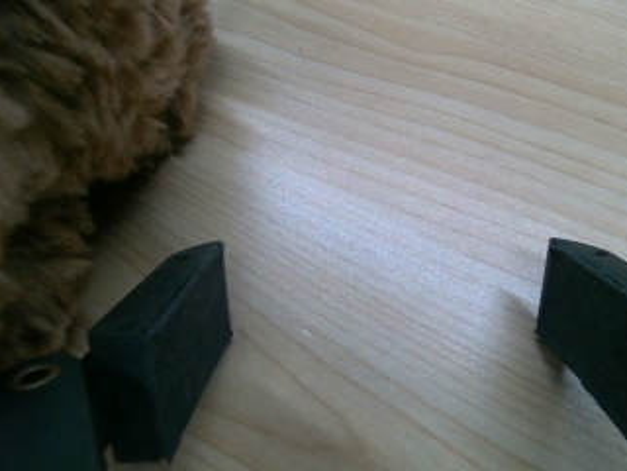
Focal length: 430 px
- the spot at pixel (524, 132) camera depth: 129 mm
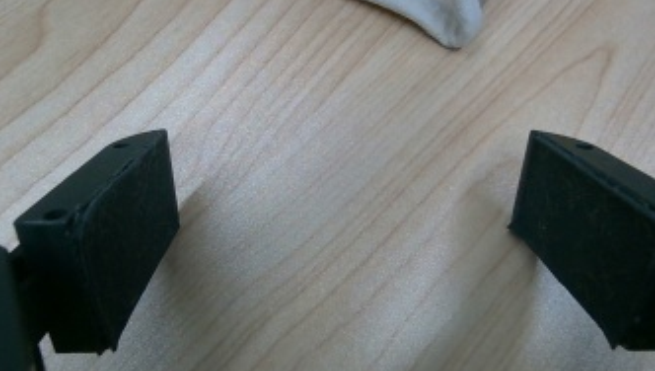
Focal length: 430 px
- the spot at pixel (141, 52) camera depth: 118 mm
